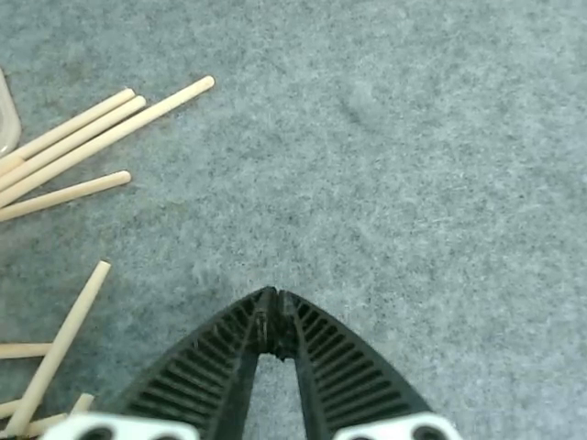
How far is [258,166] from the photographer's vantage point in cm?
18.7

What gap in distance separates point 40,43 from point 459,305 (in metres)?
0.251

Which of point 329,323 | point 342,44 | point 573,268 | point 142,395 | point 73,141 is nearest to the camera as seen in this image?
point 142,395

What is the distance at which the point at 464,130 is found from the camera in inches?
7.46

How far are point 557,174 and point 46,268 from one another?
0.220 meters

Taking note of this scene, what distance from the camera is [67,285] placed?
17.0cm

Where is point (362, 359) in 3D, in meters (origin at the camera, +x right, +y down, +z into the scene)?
(0.013, 0.032, 0.095)

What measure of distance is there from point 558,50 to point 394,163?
0.107m

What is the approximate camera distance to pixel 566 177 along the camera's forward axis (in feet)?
0.581

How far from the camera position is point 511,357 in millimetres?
151

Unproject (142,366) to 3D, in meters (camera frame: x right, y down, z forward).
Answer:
(-0.061, 0.055, 0.156)

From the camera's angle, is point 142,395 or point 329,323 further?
point 329,323

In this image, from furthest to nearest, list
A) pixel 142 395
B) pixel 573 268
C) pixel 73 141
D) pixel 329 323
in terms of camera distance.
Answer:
1. pixel 73 141
2. pixel 573 268
3. pixel 329 323
4. pixel 142 395

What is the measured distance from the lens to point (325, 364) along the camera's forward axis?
0.095 m

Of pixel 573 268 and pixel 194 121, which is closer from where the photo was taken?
pixel 573 268

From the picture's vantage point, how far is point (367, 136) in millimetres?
191

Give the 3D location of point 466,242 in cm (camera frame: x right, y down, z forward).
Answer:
(6.6, 0.9, 16.8)

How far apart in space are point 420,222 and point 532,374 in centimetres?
6.8

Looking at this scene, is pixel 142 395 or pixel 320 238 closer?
pixel 142 395

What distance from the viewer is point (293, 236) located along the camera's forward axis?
0.172m

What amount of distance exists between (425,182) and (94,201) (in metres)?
0.146

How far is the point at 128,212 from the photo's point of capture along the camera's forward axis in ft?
0.597

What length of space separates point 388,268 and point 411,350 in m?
0.032
